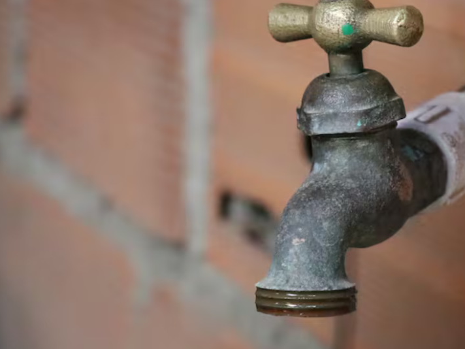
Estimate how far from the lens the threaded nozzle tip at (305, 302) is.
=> About 0.379 m
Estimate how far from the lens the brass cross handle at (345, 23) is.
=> About 0.389 m
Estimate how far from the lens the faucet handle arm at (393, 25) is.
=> About 0.374 m
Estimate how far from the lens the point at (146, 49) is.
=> About 0.757 m
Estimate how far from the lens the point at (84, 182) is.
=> About 0.858 m
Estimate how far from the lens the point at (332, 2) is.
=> About 0.393 m
